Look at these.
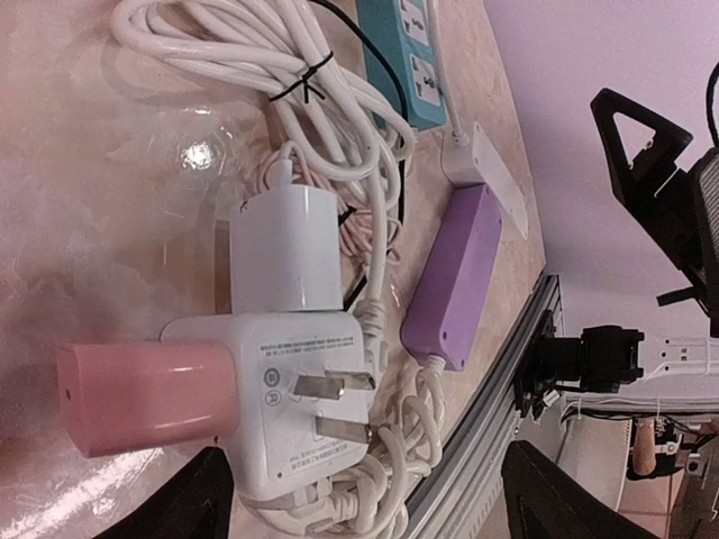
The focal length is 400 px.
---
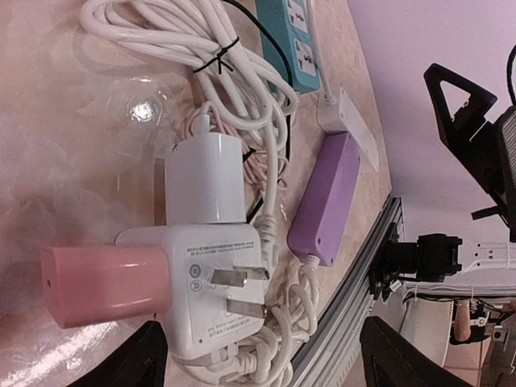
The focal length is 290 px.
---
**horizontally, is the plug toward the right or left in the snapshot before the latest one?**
right

